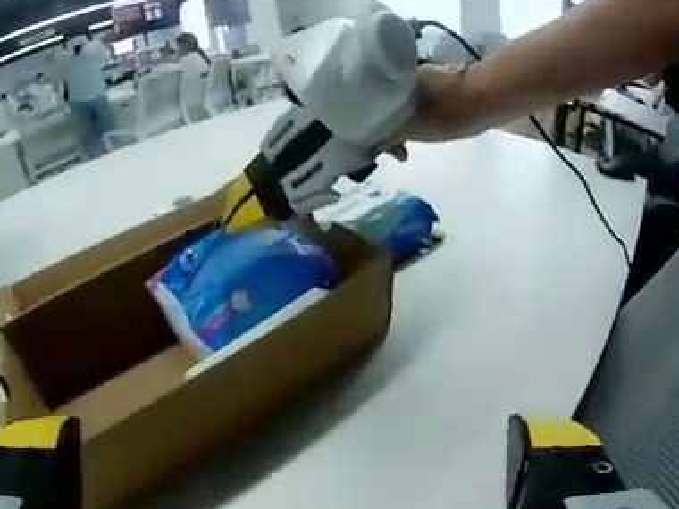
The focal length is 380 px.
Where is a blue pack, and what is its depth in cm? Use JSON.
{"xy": [226, 283], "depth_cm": 27.3}
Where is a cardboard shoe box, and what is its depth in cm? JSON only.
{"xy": [90, 352], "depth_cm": 29.9}
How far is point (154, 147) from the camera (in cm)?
95.9
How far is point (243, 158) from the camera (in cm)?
75.8
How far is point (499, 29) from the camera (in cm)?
363.4
